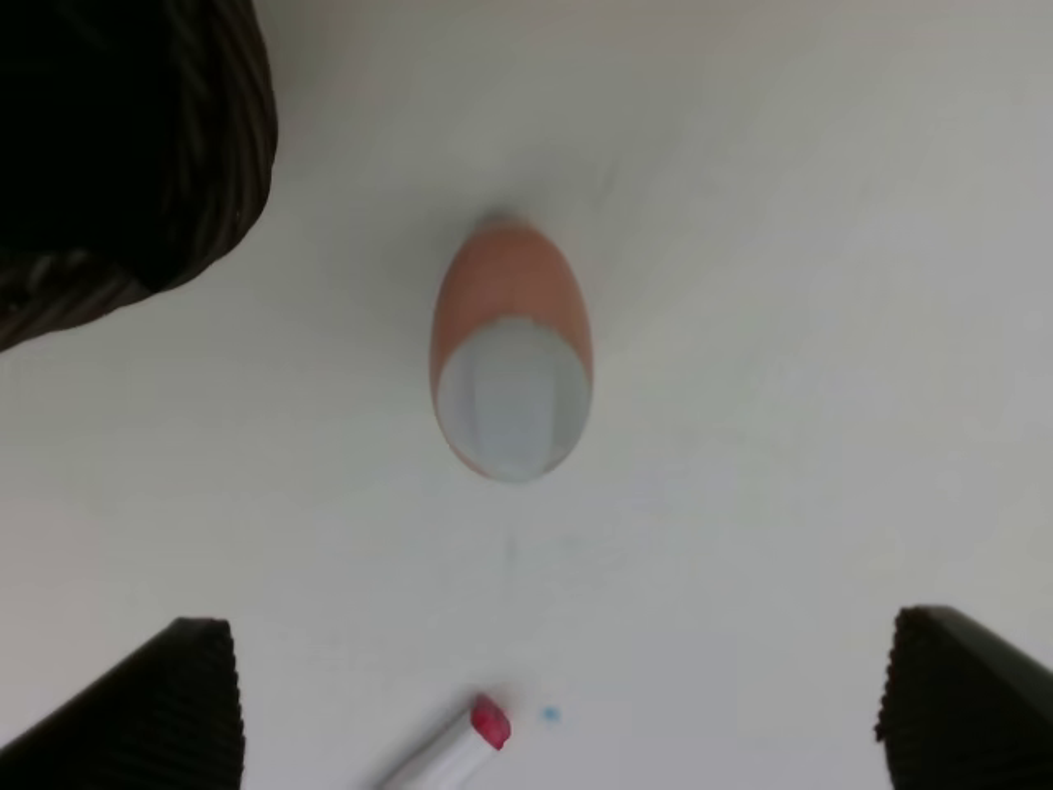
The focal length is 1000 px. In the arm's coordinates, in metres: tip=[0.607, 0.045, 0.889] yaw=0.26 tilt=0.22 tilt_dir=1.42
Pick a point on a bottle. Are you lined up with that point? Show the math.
Bottle: pixel (512, 349)
Where the gripper would land: (494, 396)
Error right in the picture ≈ -0.002 m
Error up in the picture ≈ 0.028 m
Picture right, in the arm's axes = (cos(yaw), sin(yaw)) = (cos(0.26), sin(0.26)) = (0.966, 0.257)
Picture up, in the arm's axes = (-sin(yaw), cos(yaw)) = (-0.257, 0.966)
Move = error right * picture right + error up * picture up = -0.002 * (0.966, 0.257) + 0.028 * (-0.257, 0.966) = (-0.009, 0.027) m
New position = tip + move = (0.607, 0.045) + (-0.009, 0.027) = (0.598, 0.072) m
Length of the move = sqrt((-0.009)^2 + 0.027^2) = 0.028 m
Lined up (within 0.02 m)? 0.028 >= 0.02, so no
